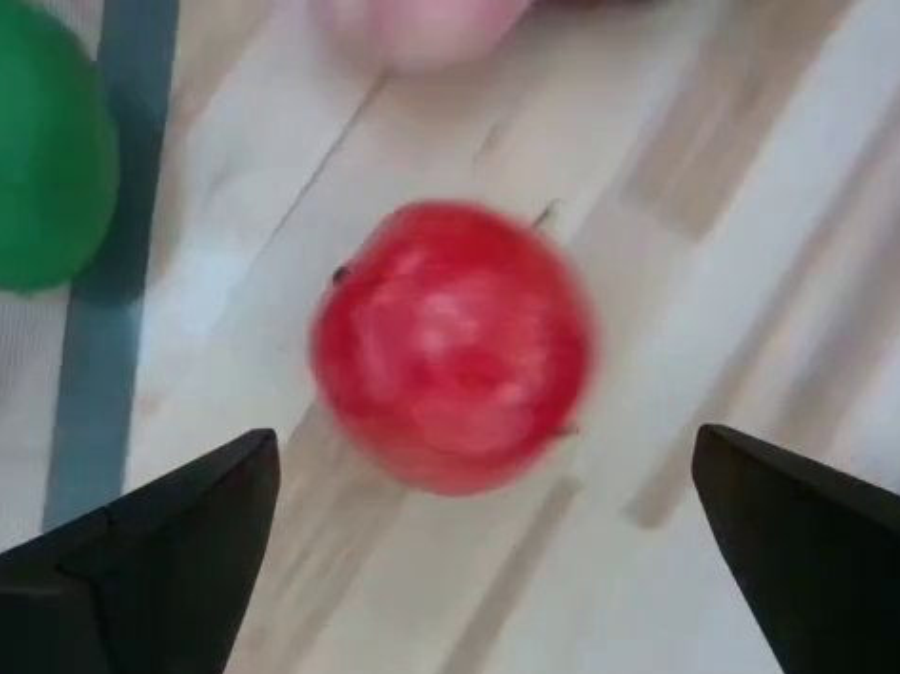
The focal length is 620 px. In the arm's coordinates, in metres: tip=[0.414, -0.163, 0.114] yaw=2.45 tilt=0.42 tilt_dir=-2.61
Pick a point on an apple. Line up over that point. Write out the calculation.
Apple: pixel (450, 347)
Spot straight below the gripper: (450, 436)
Offset right in the image ≈ -0.002 m
Offset up in the image ≈ 0.021 m
Image right, in the arm's axes = (cos(yaw), sin(yaw)) = (cos(2.45), sin(2.45)) = (-0.770, 0.638)
Image up, in the arm's axes = (-sin(yaw), cos(yaw)) = (-0.638, -0.770)
Move = offset right * image right + offset up * image up = -0.002 * (-0.770, 0.638) + 0.021 * (-0.638, -0.770) = (-0.012, -0.017) m
New position = tip + move = (0.414, -0.163) + (-0.012, -0.017) = (0.402, -0.180) m
Distance to move = sqrt((-0.012)^2 + (-0.017)^2) = 0.021 m
Lined up before moving (within 0.02 m)? 0.021 >= 0.02, so no
